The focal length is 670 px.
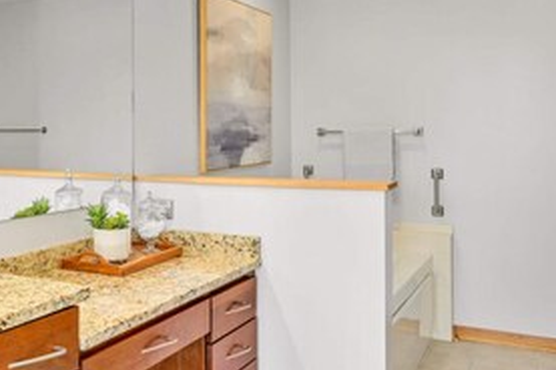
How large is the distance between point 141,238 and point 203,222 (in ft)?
0.84

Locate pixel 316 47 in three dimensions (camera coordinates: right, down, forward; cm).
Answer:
(24, -92, 449)

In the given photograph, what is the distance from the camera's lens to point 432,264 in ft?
13.8

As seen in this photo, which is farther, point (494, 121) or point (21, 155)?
point (494, 121)

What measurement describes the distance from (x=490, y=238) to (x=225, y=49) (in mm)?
1968

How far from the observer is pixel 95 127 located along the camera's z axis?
2.55 m

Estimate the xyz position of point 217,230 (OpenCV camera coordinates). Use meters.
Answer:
(-0.24, 0.17, 2.64)

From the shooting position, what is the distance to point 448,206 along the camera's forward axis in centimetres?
434

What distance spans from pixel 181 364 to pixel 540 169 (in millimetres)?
2703

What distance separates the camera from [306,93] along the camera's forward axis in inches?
179

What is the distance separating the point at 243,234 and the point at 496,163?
2151mm

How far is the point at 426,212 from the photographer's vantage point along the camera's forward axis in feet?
14.4

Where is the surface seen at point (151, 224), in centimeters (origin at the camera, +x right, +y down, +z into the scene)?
(-49, 15, 255)

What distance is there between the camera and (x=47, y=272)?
7.45 ft

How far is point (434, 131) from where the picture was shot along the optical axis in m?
4.32

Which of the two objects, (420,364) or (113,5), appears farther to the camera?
(420,364)

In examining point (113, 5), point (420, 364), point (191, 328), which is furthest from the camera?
point (420, 364)

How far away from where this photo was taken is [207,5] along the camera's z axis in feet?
10.6

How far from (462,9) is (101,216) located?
2759 mm

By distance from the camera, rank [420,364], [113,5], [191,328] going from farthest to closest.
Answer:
[420,364]
[113,5]
[191,328]

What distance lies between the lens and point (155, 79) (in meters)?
2.88

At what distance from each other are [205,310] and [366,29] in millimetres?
2681

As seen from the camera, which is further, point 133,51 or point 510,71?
point 510,71
